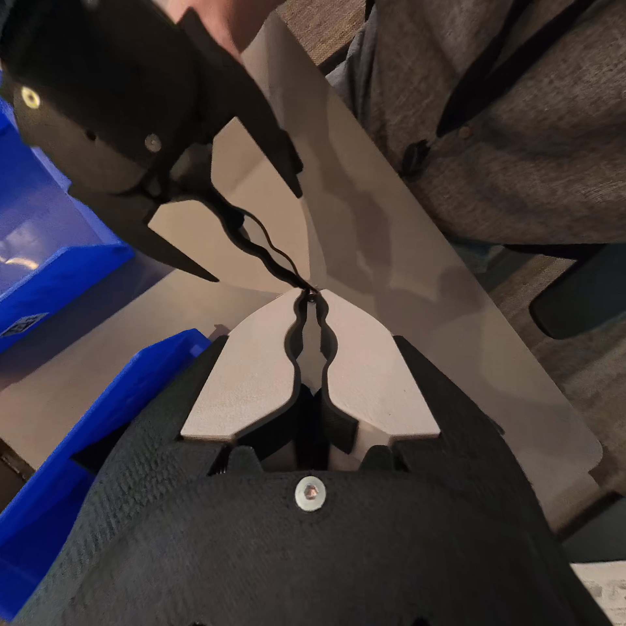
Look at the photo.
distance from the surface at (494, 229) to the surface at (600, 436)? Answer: 146.4 centimeters
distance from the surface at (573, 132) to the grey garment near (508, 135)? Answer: 4.6 centimeters
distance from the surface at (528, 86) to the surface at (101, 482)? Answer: 29.4 centimeters
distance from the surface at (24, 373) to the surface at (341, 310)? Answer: 42.6 centimeters
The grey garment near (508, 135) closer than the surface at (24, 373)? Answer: yes
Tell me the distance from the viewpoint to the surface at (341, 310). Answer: 10.9 centimeters
